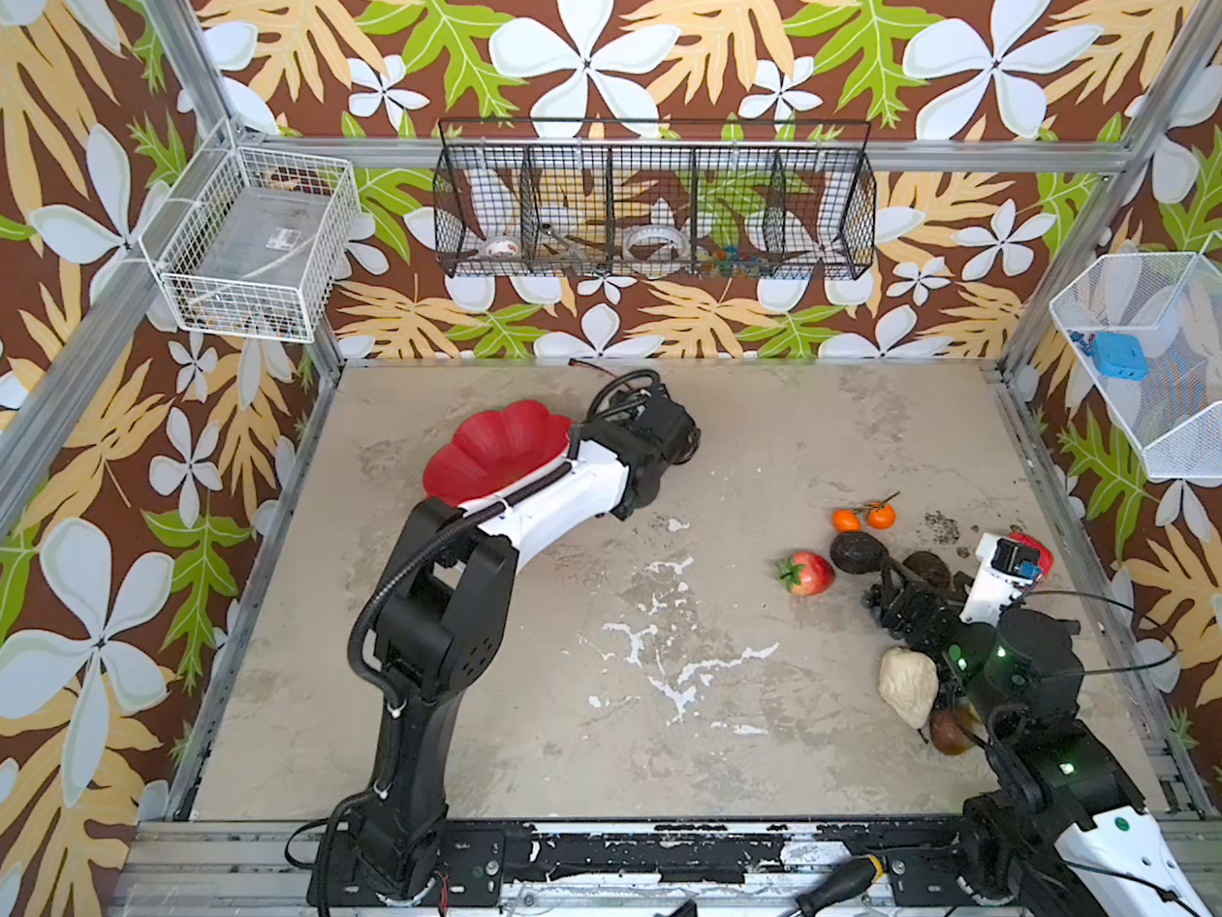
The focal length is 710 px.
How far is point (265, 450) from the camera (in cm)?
105.3
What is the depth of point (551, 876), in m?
0.751
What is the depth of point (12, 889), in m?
0.613
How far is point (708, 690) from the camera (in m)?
0.879
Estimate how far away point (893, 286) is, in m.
1.140
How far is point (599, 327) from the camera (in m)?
1.212
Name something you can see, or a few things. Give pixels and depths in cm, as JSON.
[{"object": "dark avocado", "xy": [857, 553], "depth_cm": 94.3}, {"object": "red apple with leaf", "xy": [804, 574], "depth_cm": 93.1}, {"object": "orange tangerines on twig", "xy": [880, 515], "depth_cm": 101.2}, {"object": "blue object in basket", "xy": [1118, 355], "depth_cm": 87.2}, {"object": "black wire basket", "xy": [718, 201], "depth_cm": 99.3}, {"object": "black base rail", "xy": [778, 866], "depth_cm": 76.4}]
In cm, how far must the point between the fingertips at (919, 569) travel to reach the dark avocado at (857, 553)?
14.2
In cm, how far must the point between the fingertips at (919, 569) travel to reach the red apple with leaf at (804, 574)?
16.4
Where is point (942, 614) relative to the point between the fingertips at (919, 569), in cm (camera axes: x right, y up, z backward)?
-2.0, -2.3, 10.8
